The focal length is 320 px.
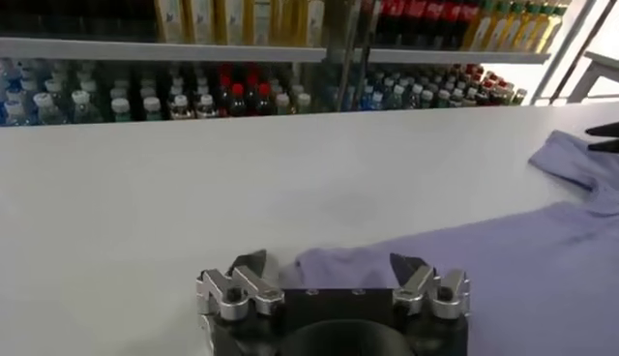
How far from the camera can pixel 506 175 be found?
1.180ft

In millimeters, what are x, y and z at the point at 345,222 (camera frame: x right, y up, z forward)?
(30, -32, 265)

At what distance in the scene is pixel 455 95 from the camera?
120.6 cm

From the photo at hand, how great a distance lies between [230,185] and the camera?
28.0 cm

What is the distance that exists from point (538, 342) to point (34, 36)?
95.7cm

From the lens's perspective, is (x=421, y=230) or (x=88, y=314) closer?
(x=88, y=314)

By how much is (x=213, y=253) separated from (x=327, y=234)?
0.284 ft

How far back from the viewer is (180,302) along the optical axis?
0.191m

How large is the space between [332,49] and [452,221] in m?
0.733

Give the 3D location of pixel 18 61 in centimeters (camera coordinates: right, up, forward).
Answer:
(-77.2, 32.3, 84.1)

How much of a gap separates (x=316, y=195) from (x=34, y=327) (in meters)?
0.203

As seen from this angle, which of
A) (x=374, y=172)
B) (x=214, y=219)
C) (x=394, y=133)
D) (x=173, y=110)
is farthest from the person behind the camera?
(x=173, y=110)

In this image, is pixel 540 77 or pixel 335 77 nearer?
pixel 335 77

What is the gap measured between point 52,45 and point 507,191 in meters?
0.884

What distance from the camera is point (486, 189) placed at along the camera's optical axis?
0.331 metres

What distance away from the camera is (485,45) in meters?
1.142

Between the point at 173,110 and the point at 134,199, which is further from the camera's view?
the point at 173,110

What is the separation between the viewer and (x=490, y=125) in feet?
1.514

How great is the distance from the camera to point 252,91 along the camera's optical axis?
923 mm

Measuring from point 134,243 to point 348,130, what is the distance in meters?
0.261

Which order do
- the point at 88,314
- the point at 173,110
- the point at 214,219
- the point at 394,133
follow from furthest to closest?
the point at 173,110 → the point at 394,133 → the point at 214,219 → the point at 88,314

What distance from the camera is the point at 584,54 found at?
1.153 m

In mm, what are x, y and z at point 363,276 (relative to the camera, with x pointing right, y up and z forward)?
(38, -65, 224)
